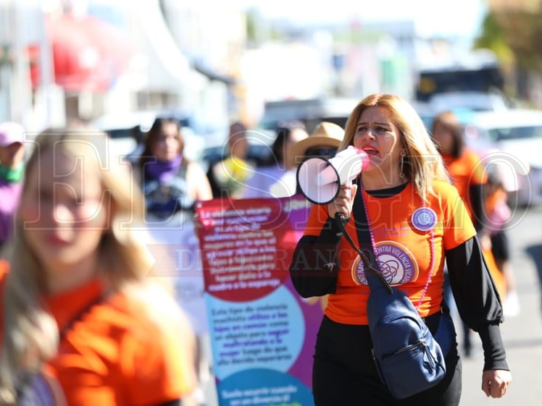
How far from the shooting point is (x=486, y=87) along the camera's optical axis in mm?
57720

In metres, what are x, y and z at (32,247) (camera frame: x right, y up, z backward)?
(-0.62, -0.12, -4.24)

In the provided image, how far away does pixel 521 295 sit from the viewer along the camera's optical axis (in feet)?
55.4

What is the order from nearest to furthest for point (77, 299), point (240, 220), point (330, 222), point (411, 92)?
point (77, 299), point (330, 222), point (240, 220), point (411, 92)

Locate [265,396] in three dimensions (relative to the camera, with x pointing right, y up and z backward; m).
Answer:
(-0.03, -1.05, -8.80)

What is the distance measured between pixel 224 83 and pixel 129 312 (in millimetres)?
69623

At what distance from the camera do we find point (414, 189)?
19.9ft

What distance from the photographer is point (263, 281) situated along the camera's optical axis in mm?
8827

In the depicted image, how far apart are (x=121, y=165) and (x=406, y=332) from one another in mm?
1451

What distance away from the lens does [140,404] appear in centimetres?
400

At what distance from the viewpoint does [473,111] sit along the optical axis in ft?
152

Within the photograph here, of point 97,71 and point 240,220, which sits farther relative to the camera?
point 97,71

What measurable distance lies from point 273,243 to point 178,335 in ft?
15.3

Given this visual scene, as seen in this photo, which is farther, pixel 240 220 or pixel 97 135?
pixel 240 220

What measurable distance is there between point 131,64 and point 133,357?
51.2 m

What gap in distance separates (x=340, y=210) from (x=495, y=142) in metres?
26.5

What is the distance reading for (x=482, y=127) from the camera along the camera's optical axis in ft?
110

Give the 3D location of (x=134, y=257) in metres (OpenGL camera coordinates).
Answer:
(-0.35, -0.14, -4.22)

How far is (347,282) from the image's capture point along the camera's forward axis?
5948 millimetres

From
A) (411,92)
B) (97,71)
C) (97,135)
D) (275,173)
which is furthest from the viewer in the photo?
(411,92)

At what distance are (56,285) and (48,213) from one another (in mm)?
194

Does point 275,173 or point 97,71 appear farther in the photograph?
point 97,71

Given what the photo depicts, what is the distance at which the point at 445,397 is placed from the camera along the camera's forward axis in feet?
19.5
